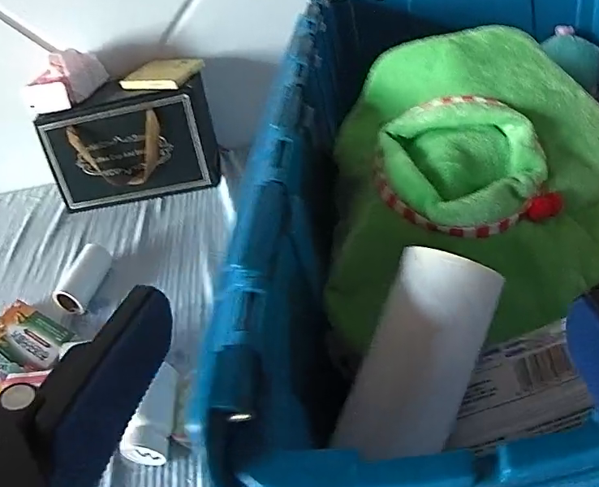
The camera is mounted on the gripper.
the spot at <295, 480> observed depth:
0.14 m
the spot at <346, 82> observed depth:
0.60 m
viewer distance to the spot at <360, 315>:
0.24 m
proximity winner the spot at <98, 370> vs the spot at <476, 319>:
the spot at <98, 370>
